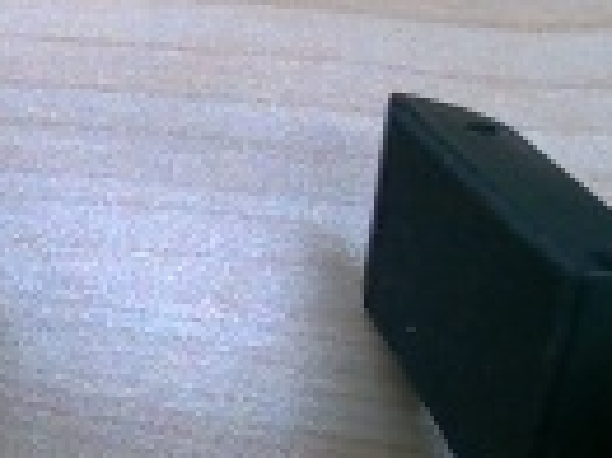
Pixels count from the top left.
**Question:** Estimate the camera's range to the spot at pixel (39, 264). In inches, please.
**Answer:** 4.4

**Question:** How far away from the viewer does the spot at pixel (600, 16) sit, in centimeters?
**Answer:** 14.1

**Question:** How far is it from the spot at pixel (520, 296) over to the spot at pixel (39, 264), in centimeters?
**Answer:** 5.5

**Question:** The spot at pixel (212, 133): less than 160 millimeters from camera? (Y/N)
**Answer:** Y

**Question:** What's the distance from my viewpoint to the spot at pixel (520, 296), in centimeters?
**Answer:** 7.9

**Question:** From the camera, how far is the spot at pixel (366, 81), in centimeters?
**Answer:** 13.0

